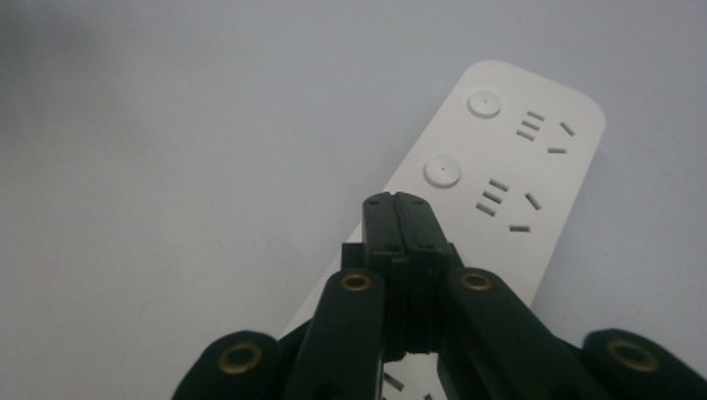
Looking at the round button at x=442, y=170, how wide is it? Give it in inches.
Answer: ~0.6in
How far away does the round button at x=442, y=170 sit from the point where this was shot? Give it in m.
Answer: ~0.148m
